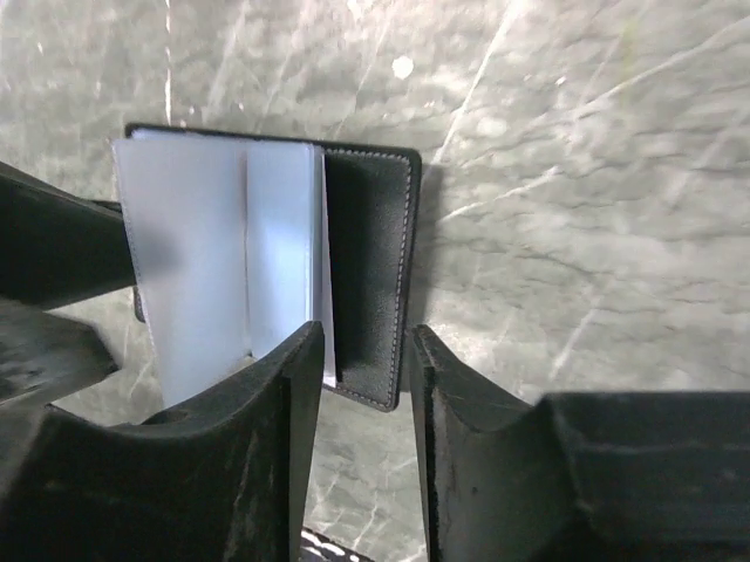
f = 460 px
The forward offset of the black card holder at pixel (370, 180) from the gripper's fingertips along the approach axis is 2 in.
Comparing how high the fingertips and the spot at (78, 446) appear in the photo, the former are higher.
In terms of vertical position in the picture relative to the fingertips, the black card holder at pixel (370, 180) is further up.
